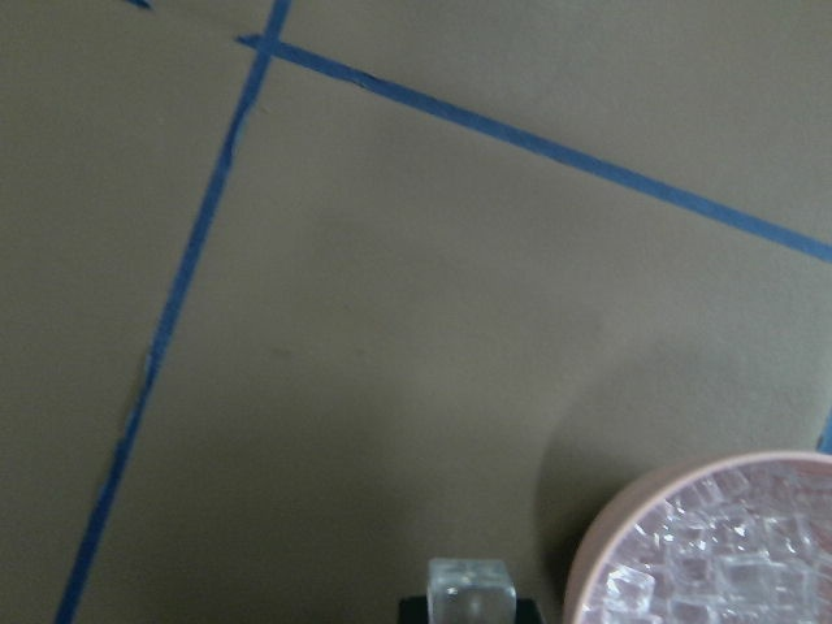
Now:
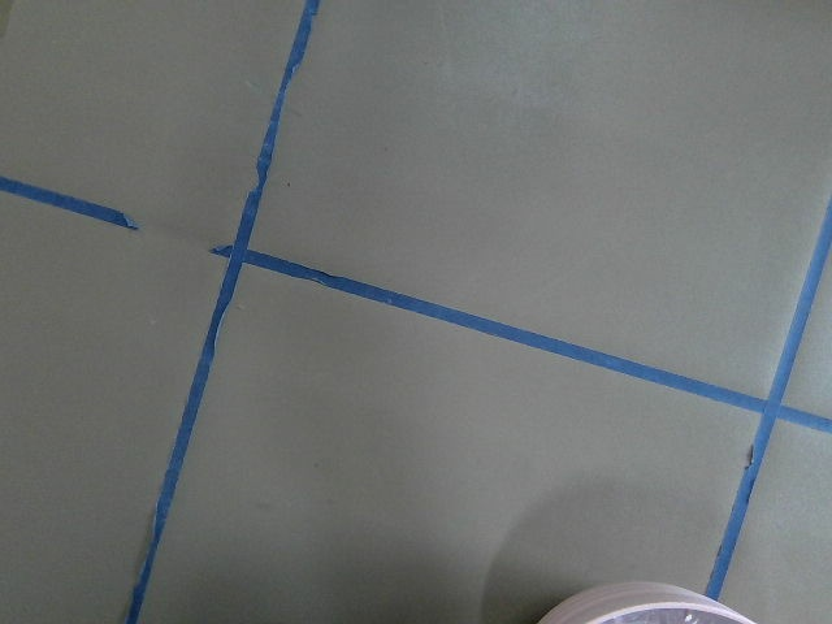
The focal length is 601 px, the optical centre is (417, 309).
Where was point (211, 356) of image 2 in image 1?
[227, 168]
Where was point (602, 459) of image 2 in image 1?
[687, 322]
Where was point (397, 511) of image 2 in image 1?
[438, 369]
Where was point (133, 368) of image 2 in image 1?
[132, 176]
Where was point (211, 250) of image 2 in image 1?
[235, 38]
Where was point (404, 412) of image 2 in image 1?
[455, 251]
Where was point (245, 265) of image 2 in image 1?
[274, 59]
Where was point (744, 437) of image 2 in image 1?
out of view
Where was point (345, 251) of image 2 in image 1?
[396, 52]
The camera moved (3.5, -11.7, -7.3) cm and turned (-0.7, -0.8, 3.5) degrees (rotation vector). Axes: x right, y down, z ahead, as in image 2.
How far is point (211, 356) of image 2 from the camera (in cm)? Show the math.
In image 1: (227, 168)
Lens distortion: small
With the camera's turn undone = (227, 168) rotated by (0.7, 0.8, -3.5) degrees = (227, 172)
Shift in y = 172 − 356 = -184 px
Pixels from centre = 172 − 309 = -137 px
Depth = (focal length × move down − pixels from centre × move ahead) / shift = (601 × (-11.7) − (-137) × (-7.3)) / (-184) = (-7031.7 − 1000.1) / (-184) = -8031.8 / (-184) = 43.7 cm
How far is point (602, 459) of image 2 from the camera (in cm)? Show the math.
In image 1: (687, 322)
Lens distortion: small
With the camera's turn undone = (687, 322) rotated by (0.7, 0.8, -3.5) degrees = (697, 298)
Shift in y = 298 − 459 = -161 px
Pixels from centre = 298 − 309 = -11 px
Depth = (focal length × move down − pixels from centre × move ahead) / shift = (601 × (-11.7) − (-11) × (-7.3)) / (-161) = (-7031.7 − 80.3) / (-161) = -7112 / (-161) = 44.2 cm
